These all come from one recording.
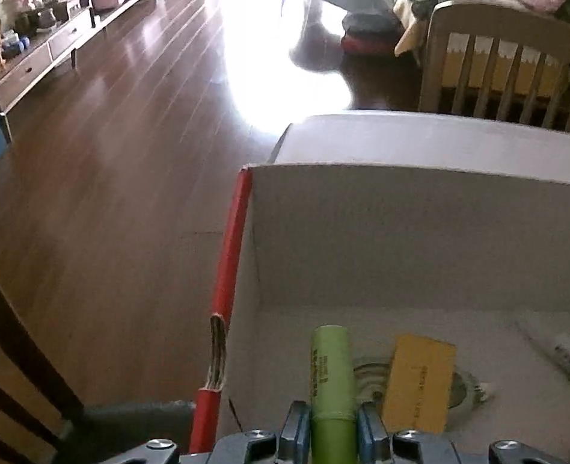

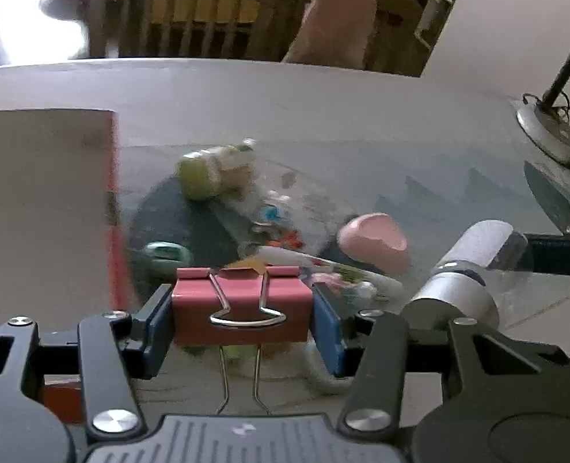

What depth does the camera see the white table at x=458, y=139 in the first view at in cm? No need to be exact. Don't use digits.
Forty-three centimetres.
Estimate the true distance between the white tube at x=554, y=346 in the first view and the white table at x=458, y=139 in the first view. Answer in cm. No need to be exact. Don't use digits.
Twenty-five centimetres.
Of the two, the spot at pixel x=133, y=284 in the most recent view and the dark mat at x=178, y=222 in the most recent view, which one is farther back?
The dark mat at x=178, y=222 in the most recent view.
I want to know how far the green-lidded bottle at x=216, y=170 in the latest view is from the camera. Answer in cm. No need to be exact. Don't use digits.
Thirty-nine centimetres.
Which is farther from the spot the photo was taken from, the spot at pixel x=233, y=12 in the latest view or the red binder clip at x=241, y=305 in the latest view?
The spot at pixel x=233, y=12 in the latest view.
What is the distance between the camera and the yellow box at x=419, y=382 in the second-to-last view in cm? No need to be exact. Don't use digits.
Nineteen centimetres.
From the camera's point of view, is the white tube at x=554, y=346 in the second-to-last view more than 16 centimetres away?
Yes.
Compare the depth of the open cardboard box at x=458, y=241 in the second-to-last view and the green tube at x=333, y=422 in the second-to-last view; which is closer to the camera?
The green tube.
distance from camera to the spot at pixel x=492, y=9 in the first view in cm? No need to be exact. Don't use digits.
Seventy-five centimetres.
